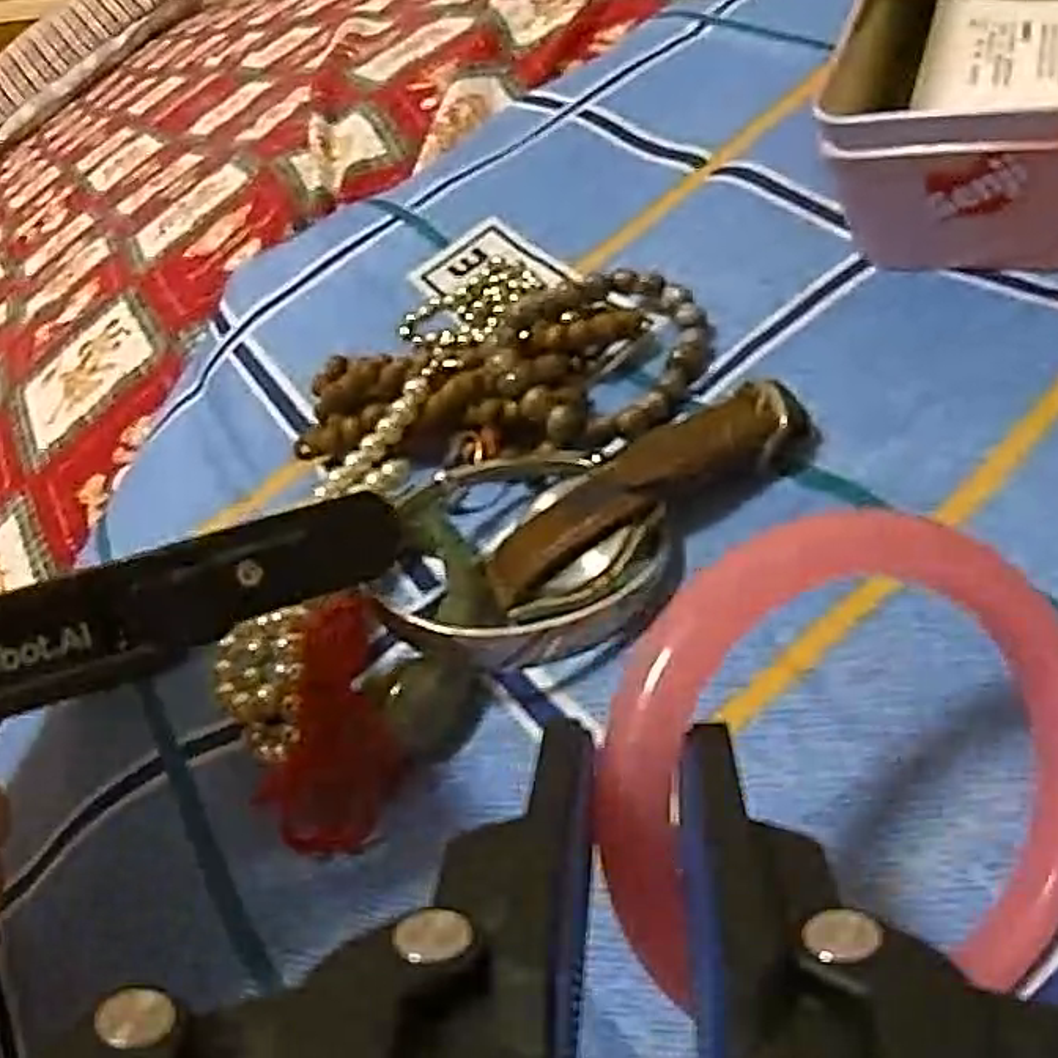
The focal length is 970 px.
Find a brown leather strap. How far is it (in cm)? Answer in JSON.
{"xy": [740, 438], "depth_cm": 20.9}
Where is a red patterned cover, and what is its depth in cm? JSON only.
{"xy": [22, 361], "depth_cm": 46.4}
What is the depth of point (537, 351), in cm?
24.8
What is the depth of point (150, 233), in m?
0.512
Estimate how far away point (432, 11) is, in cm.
63.2
